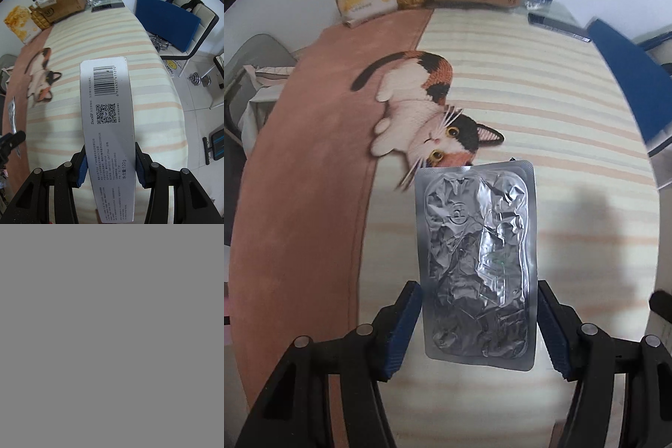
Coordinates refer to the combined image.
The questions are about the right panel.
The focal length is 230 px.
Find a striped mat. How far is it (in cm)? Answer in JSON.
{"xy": [567, 150], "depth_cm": 30.6}
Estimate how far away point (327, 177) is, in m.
0.269
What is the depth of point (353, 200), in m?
0.264
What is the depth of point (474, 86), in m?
0.323
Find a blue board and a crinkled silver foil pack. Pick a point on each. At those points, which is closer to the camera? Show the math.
Blue board: at (638, 84), depth ~ 54.3 cm
Crinkled silver foil pack: at (479, 259), depth ~ 9.9 cm
Compare the depths: 9.9 < 54.3
Closer: crinkled silver foil pack
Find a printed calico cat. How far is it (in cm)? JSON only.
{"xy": [430, 121], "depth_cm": 30.0}
